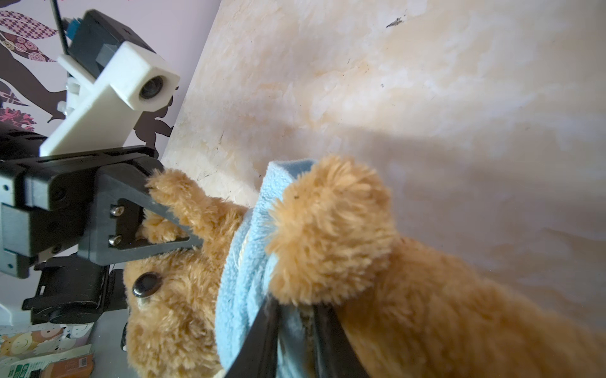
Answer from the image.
Prompt: In this picture, how far from the camera is the spot at [79, 352]? In millimetres, please. No need to be exact. Format: JSON
Response: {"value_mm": 553}

Prompt: In this picture, how far from the camera is the spot at [154, 244]? In millimetres, please. No need to be exact. Format: JSON
Response: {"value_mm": 149}

Prompt: In this picture, how far from the camera is the spot at [93, 196]? In millimetres, please. No need to be exact. Format: JSON
Response: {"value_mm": 137}

Prompt: In this picture, how far from the camera is the spot at [82, 63]? In millimetres, please. No need to be exact. Format: JSON
Response: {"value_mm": 124}

Prompt: In this picture, how far from the camera is the spot at [156, 193]? In millimetres, please. No need to be exact. Format: JSON
Response: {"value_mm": 136}

Prompt: In this picture, how far from the camera is the spot at [464, 198]? In millimetres, please. No need to be exact. Format: JSON
Response: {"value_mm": 132}

Prompt: What distance is there between the spot at [464, 198] and the spot at [82, 63]? In millimetres, please. No need to be exact. Format: JSON
Response: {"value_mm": 242}

Prompt: i need the depth for the spot at [482, 177]
In millimetres, please. No need to be exact. Format: JSON
Response: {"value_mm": 129}

